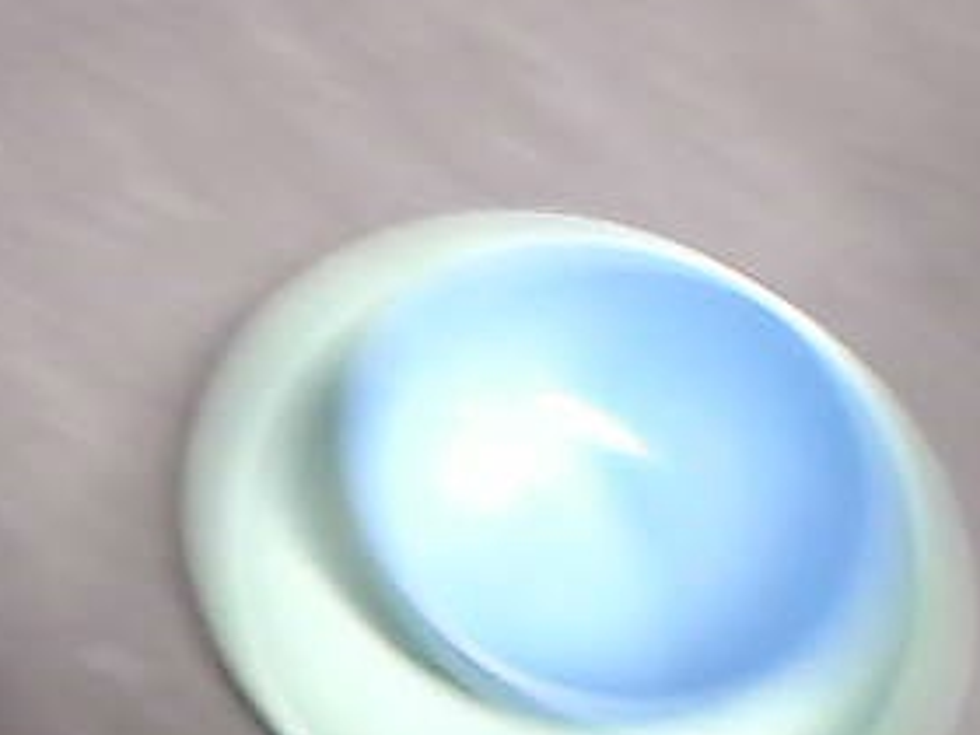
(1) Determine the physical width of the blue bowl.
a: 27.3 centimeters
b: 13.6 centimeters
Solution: b
